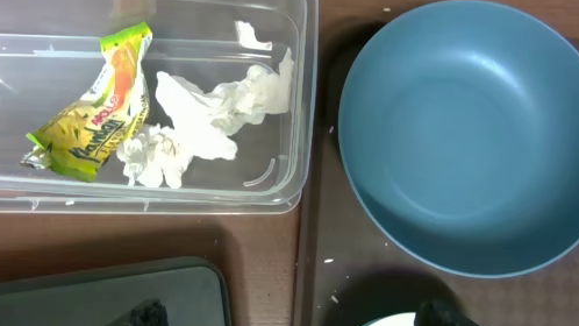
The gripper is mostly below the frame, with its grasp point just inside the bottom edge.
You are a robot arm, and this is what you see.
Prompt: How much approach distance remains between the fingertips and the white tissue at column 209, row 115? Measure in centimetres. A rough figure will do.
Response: 18

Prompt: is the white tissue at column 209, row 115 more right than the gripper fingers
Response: no

